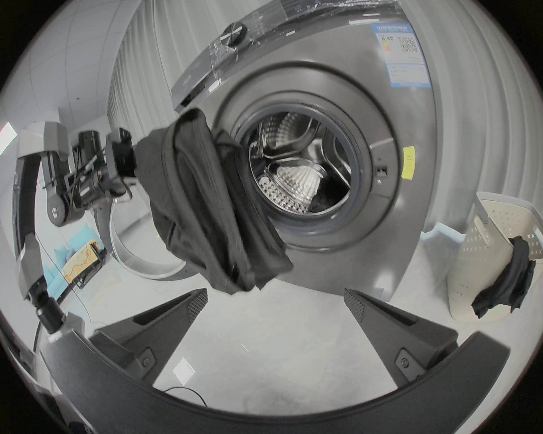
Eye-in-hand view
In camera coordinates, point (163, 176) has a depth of 13.6 centimeters.
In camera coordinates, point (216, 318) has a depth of 54.3 centimeters.
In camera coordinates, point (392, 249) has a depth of 28.1 centimeters.
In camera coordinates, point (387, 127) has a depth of 17.2 centimeters.
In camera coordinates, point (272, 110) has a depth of 24.7 centimeters.
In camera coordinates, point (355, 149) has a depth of 21.9 centimeters.
